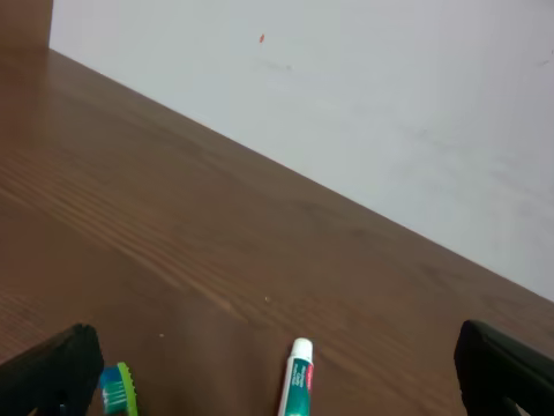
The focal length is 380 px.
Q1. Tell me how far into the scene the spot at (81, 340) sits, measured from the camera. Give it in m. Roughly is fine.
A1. 0.09 m.

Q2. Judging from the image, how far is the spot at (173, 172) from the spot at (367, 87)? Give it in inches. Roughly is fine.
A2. 12 in.

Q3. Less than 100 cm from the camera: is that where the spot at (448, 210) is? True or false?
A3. True.

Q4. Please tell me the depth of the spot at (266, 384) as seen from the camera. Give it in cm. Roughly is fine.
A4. 28 cm.

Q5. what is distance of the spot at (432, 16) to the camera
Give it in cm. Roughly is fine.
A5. 50 cm.

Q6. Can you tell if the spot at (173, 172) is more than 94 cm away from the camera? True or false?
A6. False.

